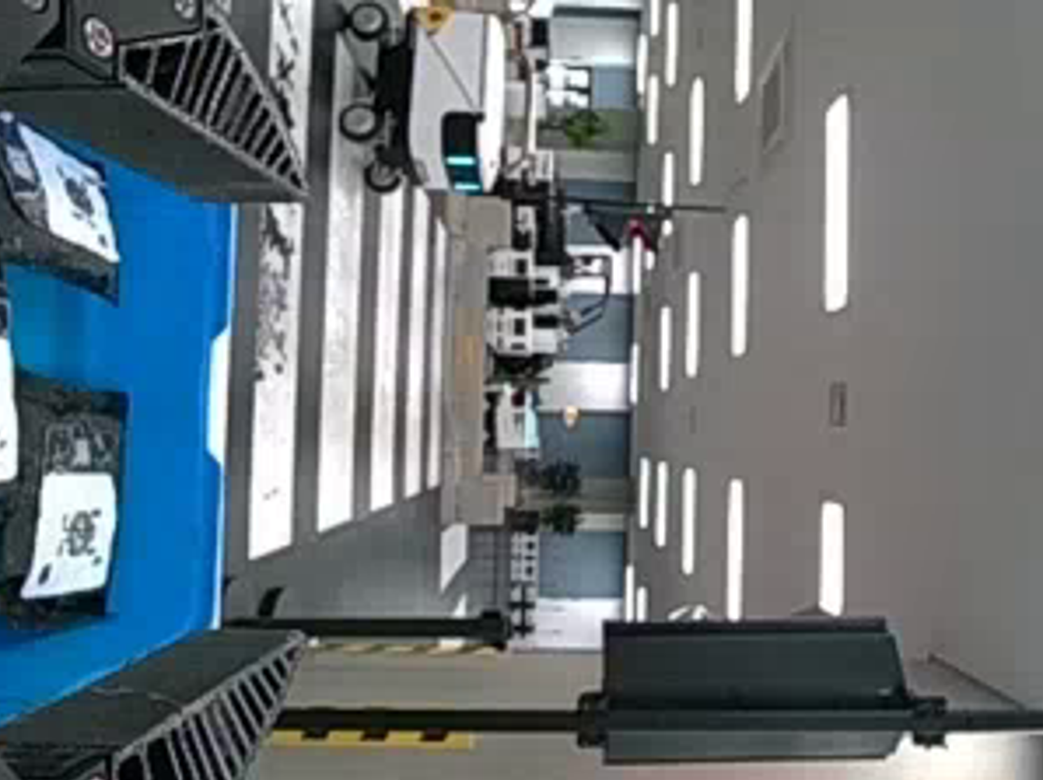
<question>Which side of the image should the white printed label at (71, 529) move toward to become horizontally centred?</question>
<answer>Right</answer>
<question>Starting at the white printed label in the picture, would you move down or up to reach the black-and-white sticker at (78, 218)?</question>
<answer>Up</answer>
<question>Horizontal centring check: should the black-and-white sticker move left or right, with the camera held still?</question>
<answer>Right</answer>
